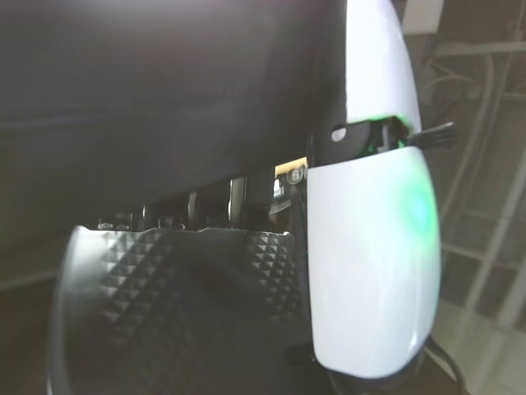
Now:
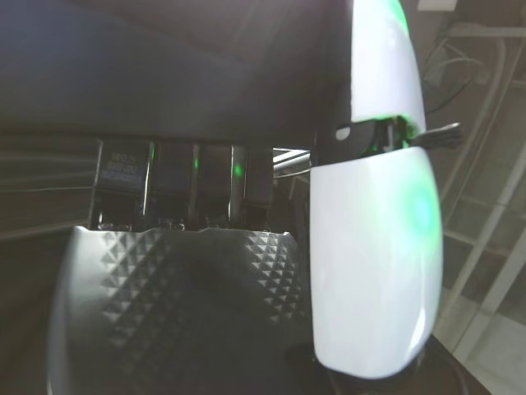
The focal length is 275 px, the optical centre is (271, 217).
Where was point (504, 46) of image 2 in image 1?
[491, 61]
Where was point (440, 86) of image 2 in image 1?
[432, 103]
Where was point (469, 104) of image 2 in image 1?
[462, 119]
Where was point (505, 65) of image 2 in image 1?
[494, 79]
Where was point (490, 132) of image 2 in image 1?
[486, 145]
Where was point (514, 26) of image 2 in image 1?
[498, 42]
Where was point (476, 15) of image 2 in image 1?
[460, 33]
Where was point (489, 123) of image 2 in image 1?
[484, 137]
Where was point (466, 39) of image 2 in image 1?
[453, 56]
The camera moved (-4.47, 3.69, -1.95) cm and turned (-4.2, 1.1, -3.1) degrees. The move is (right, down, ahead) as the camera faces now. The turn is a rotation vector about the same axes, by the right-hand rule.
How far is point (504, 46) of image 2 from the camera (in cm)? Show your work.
In image 1: (491, 61)
Lens distortion: too large to triangulate
Depth by eye ≈ 156.6 cm
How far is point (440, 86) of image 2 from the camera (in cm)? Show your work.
In image 1: (432, 103)
Lens distortion: small
With the camera's turn undone = (432, 103) rotated by (4.2, -1.1, 3.1) degrees = (437, 89)
Disparity in x = 437 - 440 = -3 px, too small to triangulate
Depth by eye ≈ 184.8 cm
